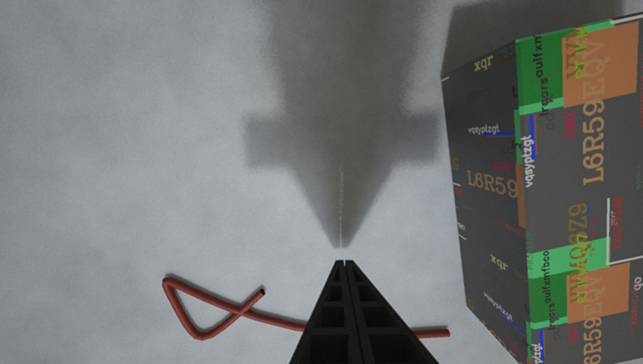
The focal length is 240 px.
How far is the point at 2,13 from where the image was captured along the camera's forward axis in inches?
3.99

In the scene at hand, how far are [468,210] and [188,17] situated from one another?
155 mm

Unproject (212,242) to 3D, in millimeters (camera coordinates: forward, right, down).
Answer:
(124, -57, 32)

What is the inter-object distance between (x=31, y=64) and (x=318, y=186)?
0.140 m

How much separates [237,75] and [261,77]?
1.1cm

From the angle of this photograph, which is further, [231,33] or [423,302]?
[423,302]

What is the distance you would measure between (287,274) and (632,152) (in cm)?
14.3

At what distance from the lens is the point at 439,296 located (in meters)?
0.134

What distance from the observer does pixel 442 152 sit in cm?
11.9

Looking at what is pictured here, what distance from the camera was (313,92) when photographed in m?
0.111

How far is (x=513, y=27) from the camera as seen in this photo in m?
0.109

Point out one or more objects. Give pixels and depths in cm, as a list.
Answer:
- box (552, 191): 7.8 cm

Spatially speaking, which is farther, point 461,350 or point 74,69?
point 461,350

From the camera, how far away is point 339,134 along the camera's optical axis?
0.379 feet

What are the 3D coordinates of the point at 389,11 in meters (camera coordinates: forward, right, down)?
(0.106, 0.030, -0.076)

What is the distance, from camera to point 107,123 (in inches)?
4.37

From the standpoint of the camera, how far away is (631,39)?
7.0 cm
